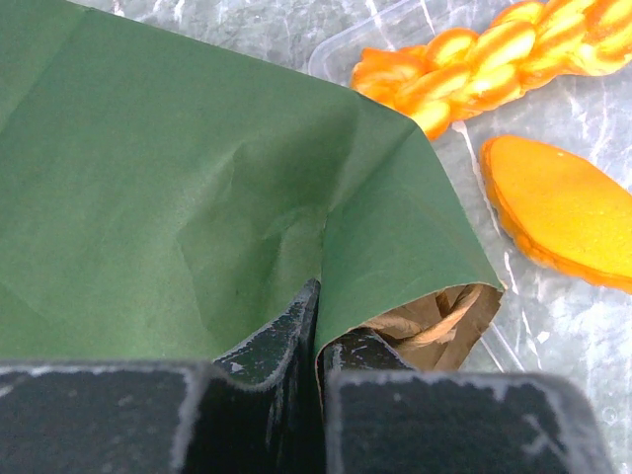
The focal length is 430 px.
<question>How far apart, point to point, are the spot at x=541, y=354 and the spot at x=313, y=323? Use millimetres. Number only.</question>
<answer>240</answer>
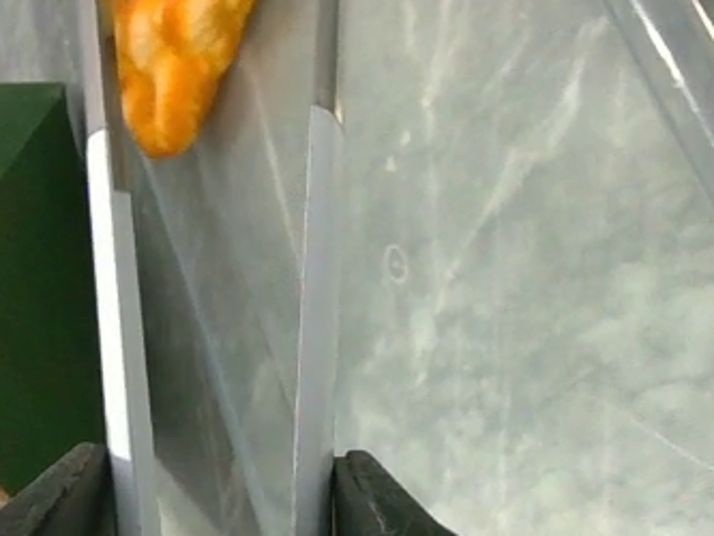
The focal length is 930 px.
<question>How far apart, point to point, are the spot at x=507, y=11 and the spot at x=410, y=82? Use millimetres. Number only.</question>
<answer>40</answer>
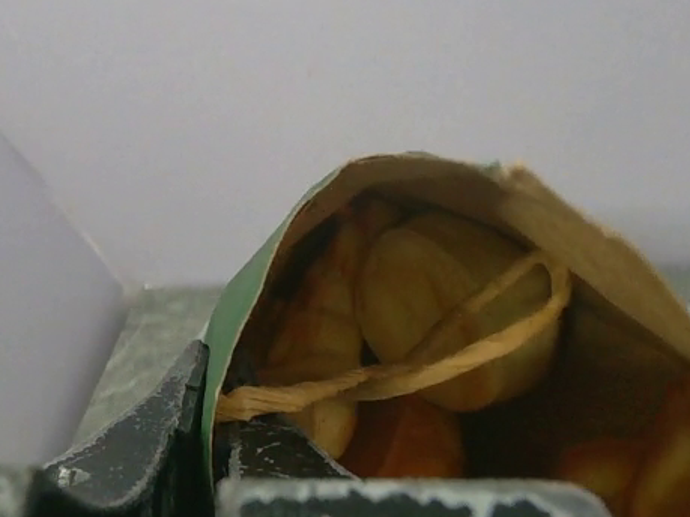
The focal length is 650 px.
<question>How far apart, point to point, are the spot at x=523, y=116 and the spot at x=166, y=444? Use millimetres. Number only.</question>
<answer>401</answer>
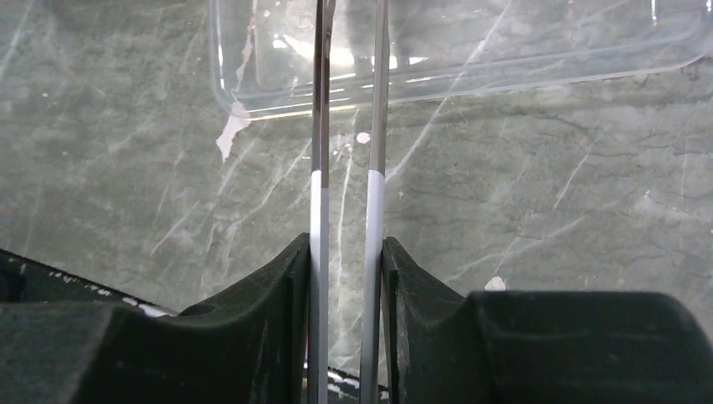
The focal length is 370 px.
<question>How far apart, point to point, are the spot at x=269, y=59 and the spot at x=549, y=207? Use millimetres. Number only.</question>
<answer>178</answer>
